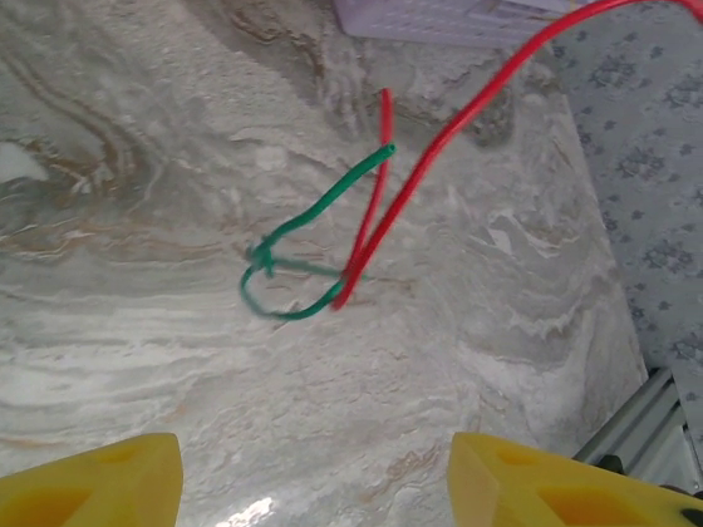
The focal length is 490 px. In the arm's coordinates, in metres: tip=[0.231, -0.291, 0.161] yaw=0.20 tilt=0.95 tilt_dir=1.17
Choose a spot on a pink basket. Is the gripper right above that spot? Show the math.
Pink basket: at (475, 10)
Going straight down, the gripper lands at: (99, 439)
Error right in the picture ~ 0.209 m
Error up in the picture ~ 0.291 m
Picture right, in the arm's axes = (cos(yaw), sin(yaw)) = (cos(0.20), sin(0.20)) = (0.980, 0.199)
Picture up, in the arm's axes = (-sin(yaw), cos(yaw)) = (-0.199, 0.980)
Move = error right * picture right + error up * picture up = 0.209 * (0.980, 0.199) + 0.291 * (-0.199, 0.980) = (0.147, 0.327) m
Goal = tip + move = (0.231, -0.291) + (0.147, 0.327) = (0.378, 0.036) m
Length of the move = sqrt(0.147**2 + 0.327**2) = 0.359 m
Lined up (within 0.02 m)? 0.359 >= 0.02, so no
